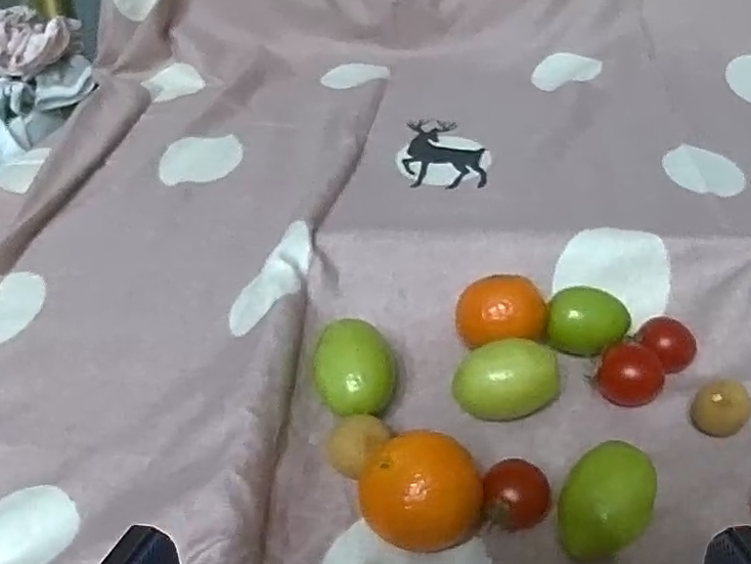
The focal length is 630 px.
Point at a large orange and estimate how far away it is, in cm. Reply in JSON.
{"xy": [421, 490], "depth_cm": 21.8}
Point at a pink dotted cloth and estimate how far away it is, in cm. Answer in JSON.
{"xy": [205, 365], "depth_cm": 30.4}
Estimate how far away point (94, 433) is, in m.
0.272
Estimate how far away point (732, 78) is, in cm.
53.7
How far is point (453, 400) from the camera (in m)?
0.294
